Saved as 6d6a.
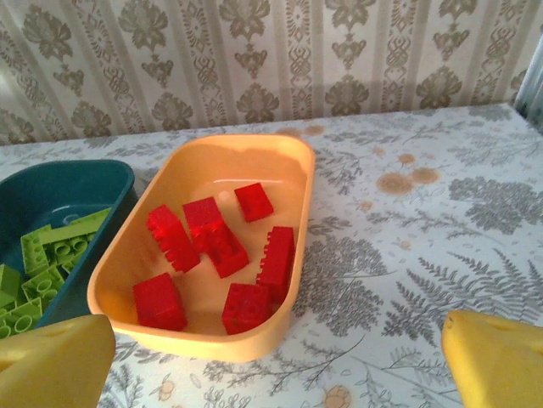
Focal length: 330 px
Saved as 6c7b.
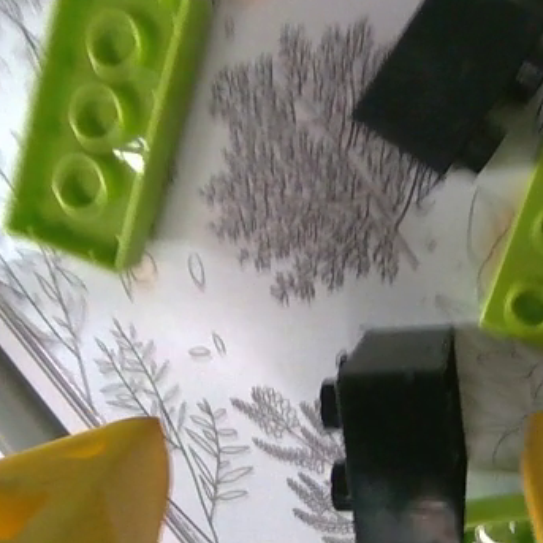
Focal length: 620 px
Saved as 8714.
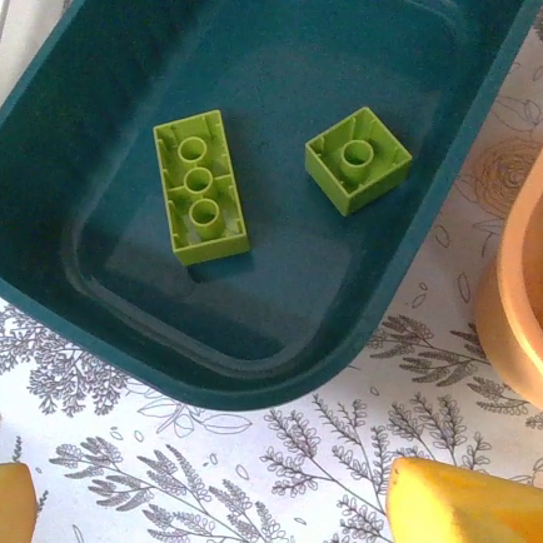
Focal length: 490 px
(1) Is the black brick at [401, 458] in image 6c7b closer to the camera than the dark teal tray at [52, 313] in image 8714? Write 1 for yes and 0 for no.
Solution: 1
